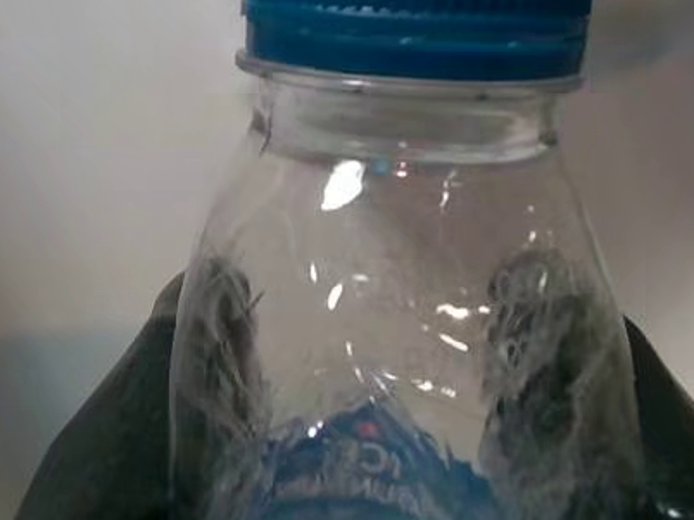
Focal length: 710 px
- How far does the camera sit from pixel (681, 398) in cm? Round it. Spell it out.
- seven centimetres
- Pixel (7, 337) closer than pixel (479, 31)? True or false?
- false
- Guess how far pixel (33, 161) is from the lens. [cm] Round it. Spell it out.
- sixteen centimetres
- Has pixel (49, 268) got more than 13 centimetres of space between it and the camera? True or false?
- true
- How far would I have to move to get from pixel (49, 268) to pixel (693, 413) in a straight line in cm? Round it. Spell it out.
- fourteen centimetres
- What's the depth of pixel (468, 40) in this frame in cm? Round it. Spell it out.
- six centimetres
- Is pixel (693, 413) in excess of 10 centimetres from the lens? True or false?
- false
